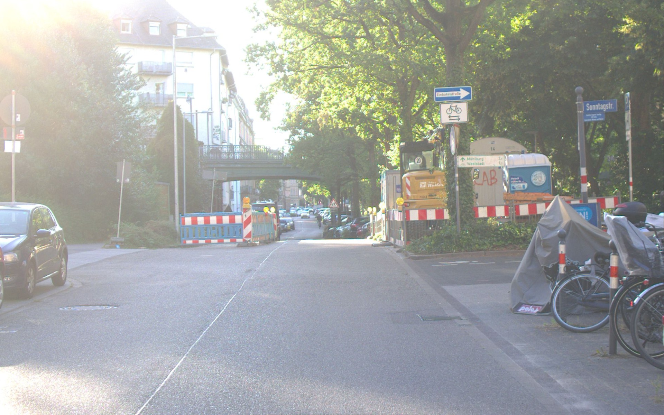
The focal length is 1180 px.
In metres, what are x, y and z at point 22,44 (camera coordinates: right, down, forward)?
(-11.02, -5.66, 42.50)

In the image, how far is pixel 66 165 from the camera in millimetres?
41811

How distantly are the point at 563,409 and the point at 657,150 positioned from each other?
41.5 meters

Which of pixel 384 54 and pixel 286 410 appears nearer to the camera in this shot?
pixel 286 410

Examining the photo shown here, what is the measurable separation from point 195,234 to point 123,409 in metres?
33.6

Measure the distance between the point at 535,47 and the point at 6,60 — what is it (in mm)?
18846

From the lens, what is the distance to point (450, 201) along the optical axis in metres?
31.0

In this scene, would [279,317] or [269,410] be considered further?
[279,317]

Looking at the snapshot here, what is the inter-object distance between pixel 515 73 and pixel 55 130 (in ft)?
54.2

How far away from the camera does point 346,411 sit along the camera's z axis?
8341 mm

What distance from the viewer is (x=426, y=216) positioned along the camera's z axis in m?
27.8

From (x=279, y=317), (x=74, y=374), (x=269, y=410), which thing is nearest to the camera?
(x=269, y=410)

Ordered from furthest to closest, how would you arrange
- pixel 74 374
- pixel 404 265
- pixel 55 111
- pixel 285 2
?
pixel 55 111
pixel 285 2
pixel 404 265
pixel 74 374

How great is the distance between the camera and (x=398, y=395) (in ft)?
29.3

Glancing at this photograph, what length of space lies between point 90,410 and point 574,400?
3571 mm

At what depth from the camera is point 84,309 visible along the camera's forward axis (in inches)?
649

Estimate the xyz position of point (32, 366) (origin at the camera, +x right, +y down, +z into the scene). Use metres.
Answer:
(-2.71, 1.48, 10.81)

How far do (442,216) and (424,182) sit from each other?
3.68 m

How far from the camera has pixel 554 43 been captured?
4273cm

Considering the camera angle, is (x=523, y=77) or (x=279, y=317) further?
(x=523, y=77)

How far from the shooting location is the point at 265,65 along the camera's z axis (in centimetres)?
4064

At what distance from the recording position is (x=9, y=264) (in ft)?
52.8

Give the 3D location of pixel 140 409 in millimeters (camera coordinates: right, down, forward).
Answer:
(-1321, 1435, 8278)
